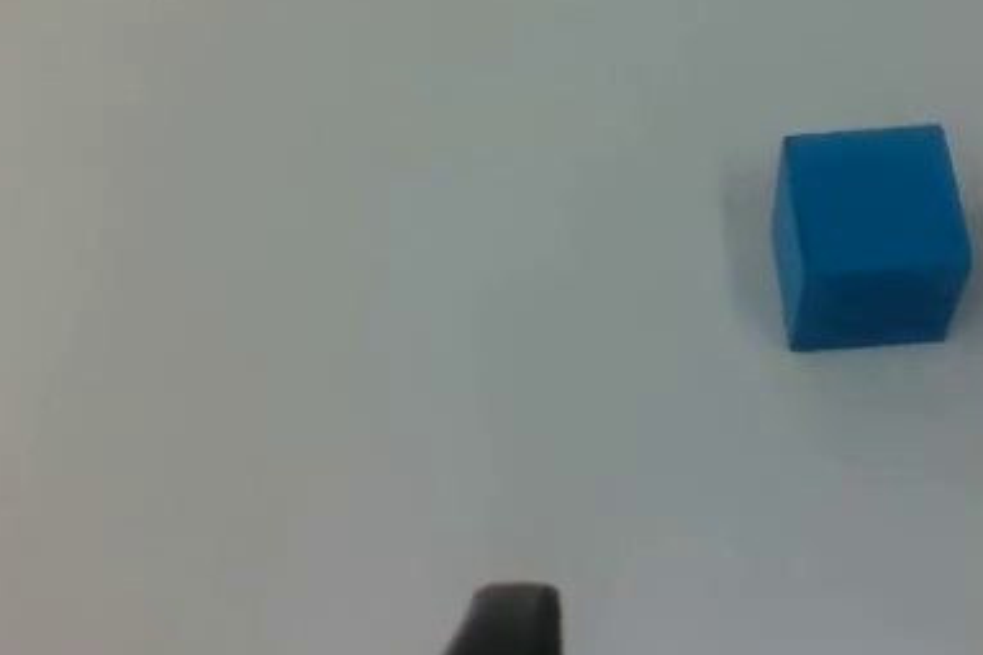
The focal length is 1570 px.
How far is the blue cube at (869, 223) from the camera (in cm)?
47.2
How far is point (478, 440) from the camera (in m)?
0.470
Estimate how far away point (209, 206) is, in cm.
51.9
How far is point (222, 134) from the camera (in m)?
0.535
